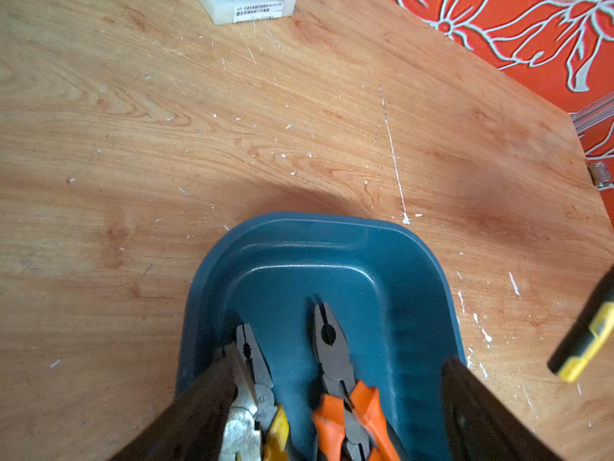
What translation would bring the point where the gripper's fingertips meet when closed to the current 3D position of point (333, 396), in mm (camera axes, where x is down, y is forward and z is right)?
(53, 74, 8)

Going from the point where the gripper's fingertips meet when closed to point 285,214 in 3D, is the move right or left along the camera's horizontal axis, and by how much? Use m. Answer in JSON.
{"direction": "left", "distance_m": 0.021}

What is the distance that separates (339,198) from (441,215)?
0.135 m

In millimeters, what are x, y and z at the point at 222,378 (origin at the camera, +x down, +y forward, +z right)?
(47, 93, -28)

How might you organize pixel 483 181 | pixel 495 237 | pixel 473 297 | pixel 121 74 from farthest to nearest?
pixel 483 181
pixel 495 237
pixel 473 297
pixel 121 74

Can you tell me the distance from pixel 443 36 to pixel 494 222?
0.341 metres

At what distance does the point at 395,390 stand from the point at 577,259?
1.344ft

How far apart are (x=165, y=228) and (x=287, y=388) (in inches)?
5.22

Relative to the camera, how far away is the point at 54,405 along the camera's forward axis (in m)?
0.146

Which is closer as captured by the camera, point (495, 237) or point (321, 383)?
point (321, 383)

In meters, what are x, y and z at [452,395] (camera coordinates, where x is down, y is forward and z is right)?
(0.047, 0.075, 0.044)

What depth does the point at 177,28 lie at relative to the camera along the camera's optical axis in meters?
0.239

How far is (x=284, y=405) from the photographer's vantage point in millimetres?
177

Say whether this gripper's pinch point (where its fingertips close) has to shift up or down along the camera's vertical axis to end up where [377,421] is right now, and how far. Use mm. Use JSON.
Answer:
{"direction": "down", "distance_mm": 65}

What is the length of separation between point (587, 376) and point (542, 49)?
1.827 feet

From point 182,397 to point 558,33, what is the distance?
29.43 inches

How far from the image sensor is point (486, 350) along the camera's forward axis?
0.833 ft

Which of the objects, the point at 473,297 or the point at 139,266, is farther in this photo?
the point at 473,297

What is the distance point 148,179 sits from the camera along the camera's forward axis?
193 mm

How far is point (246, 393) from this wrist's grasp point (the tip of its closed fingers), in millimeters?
69

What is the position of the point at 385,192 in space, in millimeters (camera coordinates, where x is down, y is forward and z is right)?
(-38, 268, 85)

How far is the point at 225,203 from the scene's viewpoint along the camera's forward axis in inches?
8.16

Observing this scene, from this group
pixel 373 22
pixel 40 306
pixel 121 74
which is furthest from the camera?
pixel 373 22

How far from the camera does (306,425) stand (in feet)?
0.582

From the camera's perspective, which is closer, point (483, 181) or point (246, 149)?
point (246, 149)

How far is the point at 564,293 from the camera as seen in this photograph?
1.093 ft

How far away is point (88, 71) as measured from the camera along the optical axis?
0.201m
